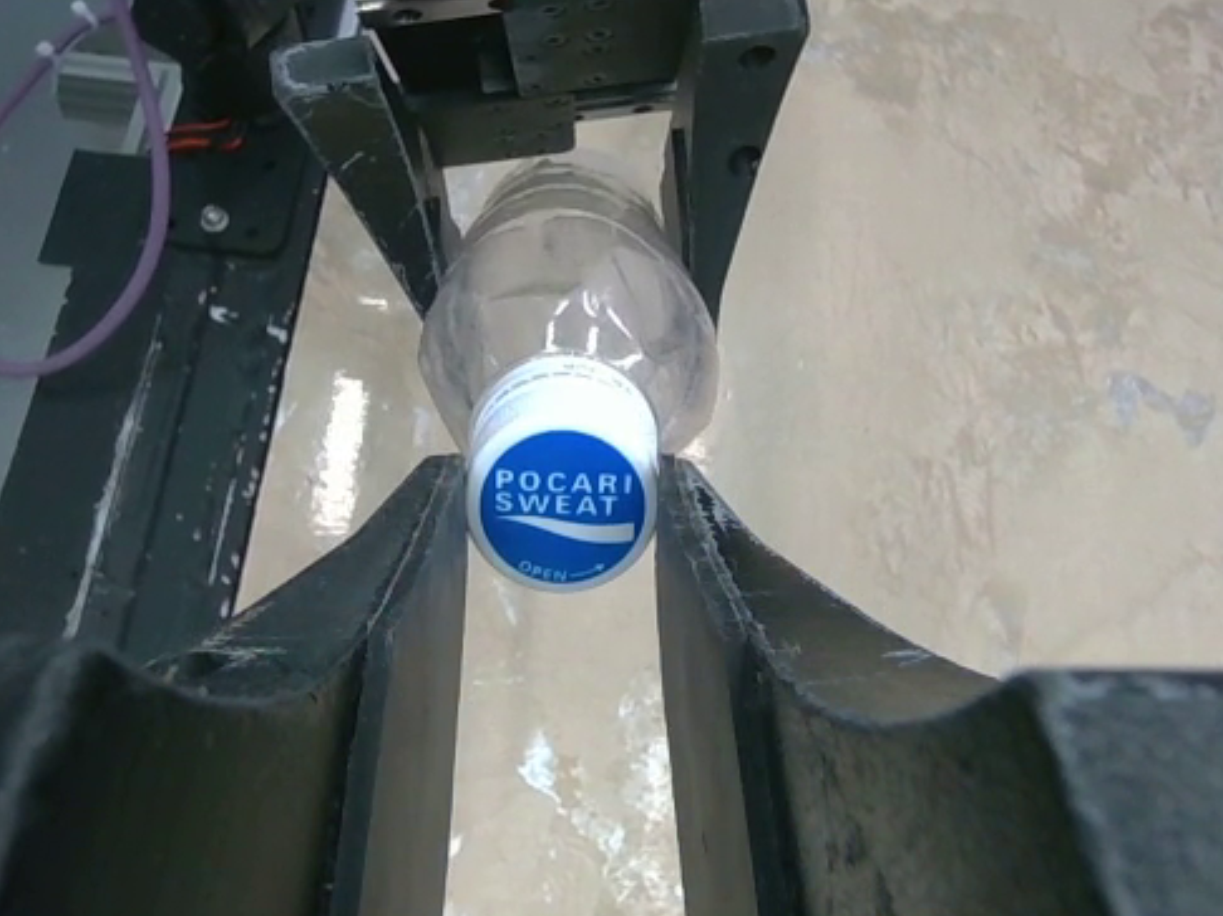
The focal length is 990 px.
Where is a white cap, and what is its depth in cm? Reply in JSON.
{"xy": [562, 431], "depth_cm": 14.0}
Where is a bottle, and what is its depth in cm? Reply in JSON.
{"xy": [572, 318], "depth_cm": 17.8}
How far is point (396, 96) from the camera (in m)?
0.216
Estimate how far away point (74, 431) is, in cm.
45.0
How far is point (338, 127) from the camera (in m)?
0.206
